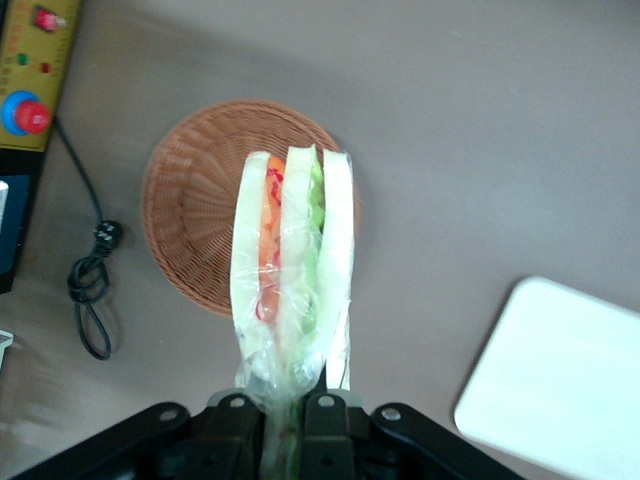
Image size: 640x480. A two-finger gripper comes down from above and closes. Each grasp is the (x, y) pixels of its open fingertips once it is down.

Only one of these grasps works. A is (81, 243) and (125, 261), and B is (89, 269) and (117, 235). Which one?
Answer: A

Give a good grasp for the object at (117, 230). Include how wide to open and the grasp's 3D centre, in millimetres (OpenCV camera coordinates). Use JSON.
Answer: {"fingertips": [[75, 252], [112, 266]], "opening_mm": 62, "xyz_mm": [-351, 22, 592]}

